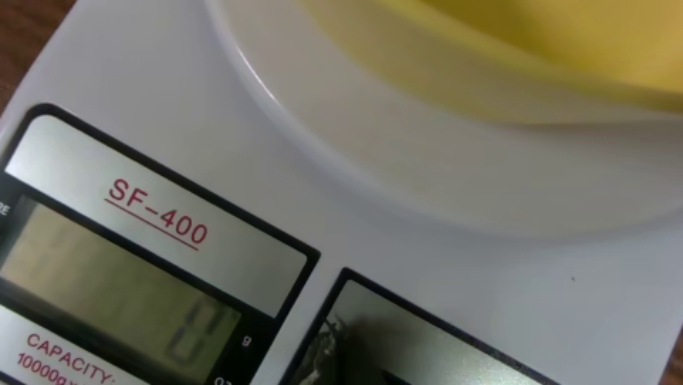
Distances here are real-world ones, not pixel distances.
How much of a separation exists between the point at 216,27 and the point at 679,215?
4.26 inches

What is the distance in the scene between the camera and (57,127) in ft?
0.32

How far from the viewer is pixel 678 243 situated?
10.2 centimetres

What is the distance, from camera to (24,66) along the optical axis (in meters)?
0.12

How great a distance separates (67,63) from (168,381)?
0.232 feet

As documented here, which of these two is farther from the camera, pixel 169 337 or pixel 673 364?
pixel 673 364

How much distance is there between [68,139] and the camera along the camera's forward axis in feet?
0.32

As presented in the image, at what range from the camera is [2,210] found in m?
0.10

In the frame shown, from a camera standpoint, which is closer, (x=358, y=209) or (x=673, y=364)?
(x=358, y=209)

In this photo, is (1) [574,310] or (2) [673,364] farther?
(2) [673,364]

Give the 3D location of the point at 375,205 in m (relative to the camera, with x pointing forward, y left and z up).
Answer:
(0.096, -0.007, -0.003)

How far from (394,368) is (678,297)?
66 mm

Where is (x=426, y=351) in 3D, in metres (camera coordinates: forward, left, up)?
(0.097, -0.018, -0.034)

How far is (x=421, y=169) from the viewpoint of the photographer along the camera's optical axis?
86 mm

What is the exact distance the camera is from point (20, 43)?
12.1 centimetres

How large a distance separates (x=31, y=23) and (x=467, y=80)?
114 mm

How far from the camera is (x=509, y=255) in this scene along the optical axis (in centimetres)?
9.8

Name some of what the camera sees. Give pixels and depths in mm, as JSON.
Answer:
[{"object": "bowl", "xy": [534, 10], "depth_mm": 88}]
